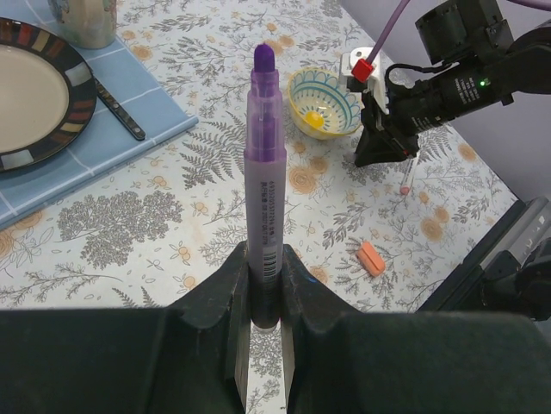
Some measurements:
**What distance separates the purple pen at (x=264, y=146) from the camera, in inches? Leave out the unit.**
3.2

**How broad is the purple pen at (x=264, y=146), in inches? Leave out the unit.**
0.4

